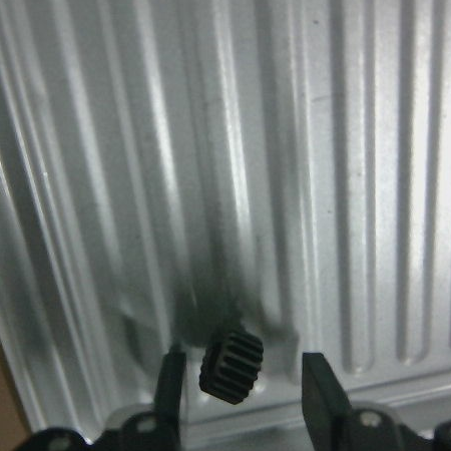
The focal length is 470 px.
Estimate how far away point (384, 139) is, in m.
0.14
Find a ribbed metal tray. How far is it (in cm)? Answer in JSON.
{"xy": [177, 152], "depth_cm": 13.3}
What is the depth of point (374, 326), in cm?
16.3
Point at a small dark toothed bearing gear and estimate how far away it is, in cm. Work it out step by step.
Pixel: (233, 358)
Endpoints: (216, 397), (245, 332)
Size in the image = sqrt((245 - 216)^2 + (397 - 332)^2) = 71 px
Actual size ≈ 2.2 cm
Depth = focal length * actual size / size in the image = 470 * 2.2 / 71 = 14.6 cm
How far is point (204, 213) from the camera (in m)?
0.14
